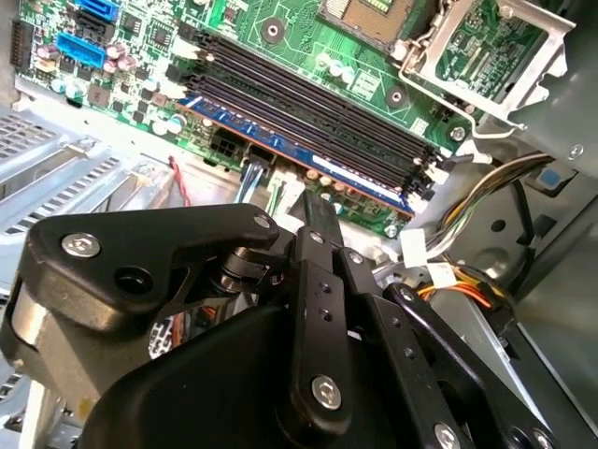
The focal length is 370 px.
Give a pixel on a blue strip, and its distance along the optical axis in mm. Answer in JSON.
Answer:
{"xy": [308, 162], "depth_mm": 191}

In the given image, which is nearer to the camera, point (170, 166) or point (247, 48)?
point (247, 48)

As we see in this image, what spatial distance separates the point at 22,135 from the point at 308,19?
162mm

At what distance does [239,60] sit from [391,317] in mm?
155

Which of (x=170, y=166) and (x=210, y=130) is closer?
(x=210, y=130)

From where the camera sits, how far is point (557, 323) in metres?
0.235

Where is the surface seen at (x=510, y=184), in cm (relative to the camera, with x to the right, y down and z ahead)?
(13.9, -2.5, 24.0)

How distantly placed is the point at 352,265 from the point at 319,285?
1.24 inches

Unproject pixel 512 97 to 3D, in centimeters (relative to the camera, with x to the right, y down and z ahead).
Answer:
(10.7, -6.3, 18.3)

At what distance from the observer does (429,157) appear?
0.681ft

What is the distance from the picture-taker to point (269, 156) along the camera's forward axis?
20.4 cm

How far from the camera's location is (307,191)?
158 millimetres

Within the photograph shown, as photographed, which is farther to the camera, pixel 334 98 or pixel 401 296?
pixel 334 98

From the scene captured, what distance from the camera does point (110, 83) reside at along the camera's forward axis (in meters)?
0.201

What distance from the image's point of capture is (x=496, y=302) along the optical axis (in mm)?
218

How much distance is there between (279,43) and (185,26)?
0.048 metres

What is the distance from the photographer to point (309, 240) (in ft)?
0.393

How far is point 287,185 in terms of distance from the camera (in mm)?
206
